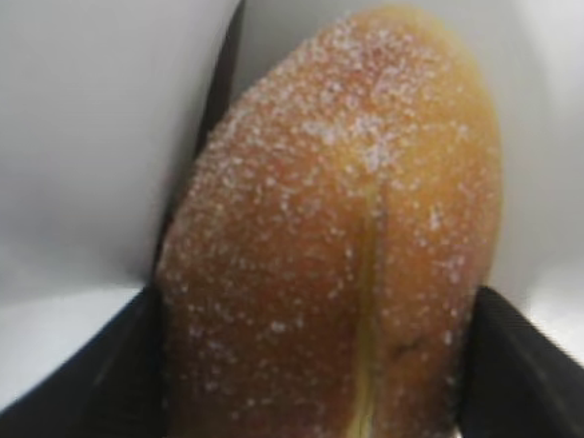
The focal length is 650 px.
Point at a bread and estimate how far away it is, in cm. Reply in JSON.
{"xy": [330, 278], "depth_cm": 10.1}
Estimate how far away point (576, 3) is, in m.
0.129
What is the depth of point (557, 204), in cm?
13.7
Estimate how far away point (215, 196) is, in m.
0.108
